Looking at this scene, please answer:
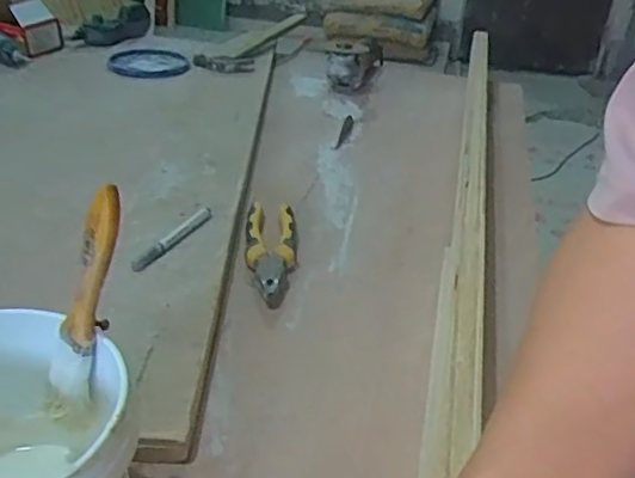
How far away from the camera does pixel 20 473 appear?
1.438 feet

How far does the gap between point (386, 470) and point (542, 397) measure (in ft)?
0.788

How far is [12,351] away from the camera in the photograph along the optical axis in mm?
418

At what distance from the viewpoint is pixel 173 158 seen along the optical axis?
86.2 cm

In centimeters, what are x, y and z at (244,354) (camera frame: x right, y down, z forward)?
(-6.6, 10.4, 60.5)

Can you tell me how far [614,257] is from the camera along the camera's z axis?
0.324 meters

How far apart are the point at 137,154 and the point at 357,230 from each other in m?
0.319

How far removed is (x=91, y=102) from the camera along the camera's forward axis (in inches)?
41.22

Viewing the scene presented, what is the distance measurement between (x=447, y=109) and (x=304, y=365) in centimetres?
73.6

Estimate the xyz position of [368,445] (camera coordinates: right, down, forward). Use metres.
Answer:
(0.040, 0.164, 0.535)

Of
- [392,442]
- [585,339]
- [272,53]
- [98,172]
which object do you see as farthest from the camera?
[272,53]

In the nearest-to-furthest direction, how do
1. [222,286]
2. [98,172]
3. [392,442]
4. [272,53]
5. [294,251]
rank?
[392,442] → [222,286] → [294,251] → [98,172] → [272,53]

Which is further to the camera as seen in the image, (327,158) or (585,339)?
(327,158)

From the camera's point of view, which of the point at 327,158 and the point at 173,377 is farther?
the point at 327,158

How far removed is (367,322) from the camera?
2.201 feet

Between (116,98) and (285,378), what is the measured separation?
0.665 meters

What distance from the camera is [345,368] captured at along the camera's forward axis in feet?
2.001

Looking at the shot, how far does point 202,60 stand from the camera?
1149 millimetres

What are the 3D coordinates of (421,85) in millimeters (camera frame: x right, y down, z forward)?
(203, -298, 1300)

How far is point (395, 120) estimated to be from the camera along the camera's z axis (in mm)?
1167

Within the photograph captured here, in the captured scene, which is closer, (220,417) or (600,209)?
(600,209)

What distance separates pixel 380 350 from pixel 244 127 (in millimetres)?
488

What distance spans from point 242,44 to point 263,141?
32.7 cm
